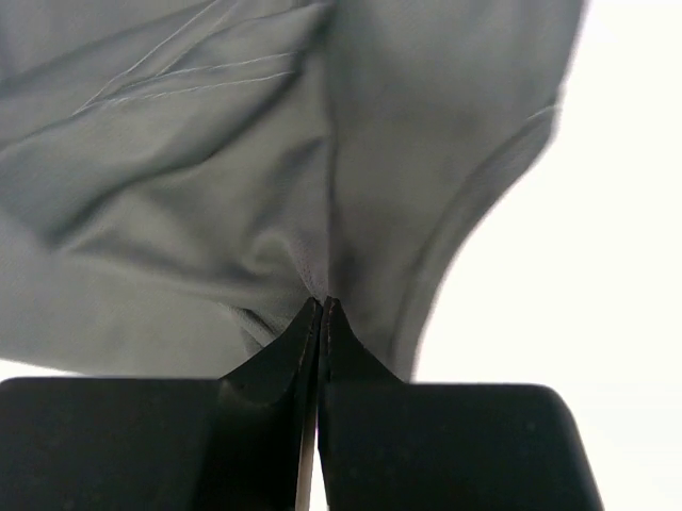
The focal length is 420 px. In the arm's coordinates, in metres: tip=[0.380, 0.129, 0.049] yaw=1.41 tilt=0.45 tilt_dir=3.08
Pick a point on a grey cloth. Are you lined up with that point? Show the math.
Grey cloth: pixel (221, 162)
Going straight down, the gripper lands at: (329, 275)
Offset right in the image ≈ -0.043 m
Offset up in the image ≈ 0.045 m
Image right, in the arm's axes = (cos(yaw), sin(yaw)) = (cos(1.41), sin(1.41)) = (0.160, 0.987)
Image up, in the arm's axes = (-sin(yaw), cos(yaw)) = (-0.987, 0.160)
Move = offset right * image right + offset up * image up = -0.043 * (0.160, 0.987) + 0.045 * (-0.987, 0.160) = (-0.051, -0.035) m
New position = tip + move = (0.380, 0.129) + (-0.051, -0.035) = (0.329, 0.094) m
Length of the move = sqrt((-0.051)^2 + (-0.035)^2) = 0.062 m
Lined up (within 0.02 m)? 0.062 >= 0.02, so no
